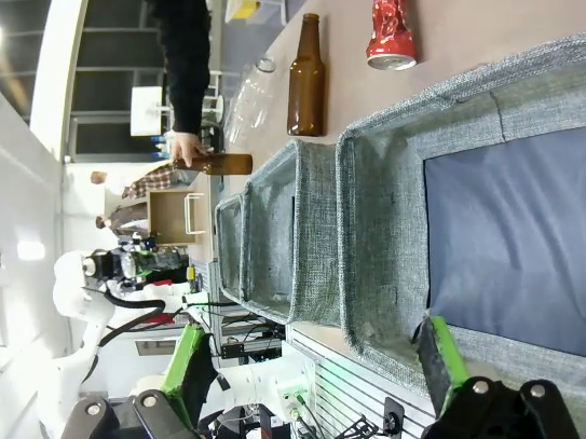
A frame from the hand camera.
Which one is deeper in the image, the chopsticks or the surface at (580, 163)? Not visible
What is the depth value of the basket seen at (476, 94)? 23.3 cm
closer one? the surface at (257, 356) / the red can The red can
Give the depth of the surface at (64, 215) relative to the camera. 485.4 cm
